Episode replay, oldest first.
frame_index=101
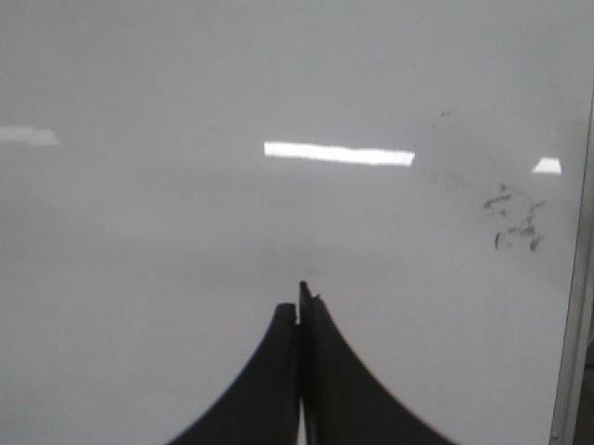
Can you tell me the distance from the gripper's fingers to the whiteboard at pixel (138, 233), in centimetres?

31.1 cm

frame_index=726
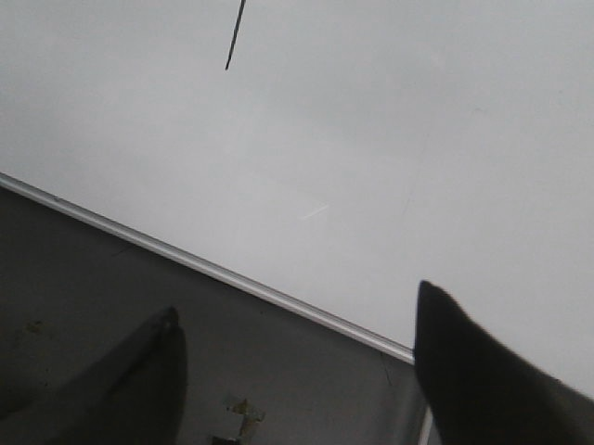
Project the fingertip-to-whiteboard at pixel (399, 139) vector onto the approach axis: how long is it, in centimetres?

27.5 cm

